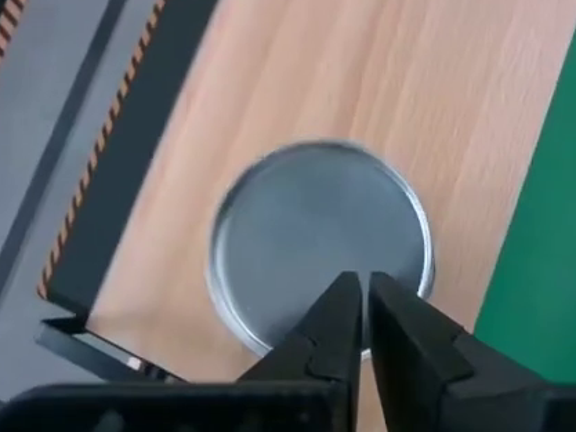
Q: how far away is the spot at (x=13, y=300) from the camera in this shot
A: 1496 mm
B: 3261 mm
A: A
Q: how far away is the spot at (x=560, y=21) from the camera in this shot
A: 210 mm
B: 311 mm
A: A
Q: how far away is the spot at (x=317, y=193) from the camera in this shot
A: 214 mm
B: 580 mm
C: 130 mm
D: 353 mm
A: C
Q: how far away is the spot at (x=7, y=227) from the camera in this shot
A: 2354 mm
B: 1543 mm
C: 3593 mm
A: B
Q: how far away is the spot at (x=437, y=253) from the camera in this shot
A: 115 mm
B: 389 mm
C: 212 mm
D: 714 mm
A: C
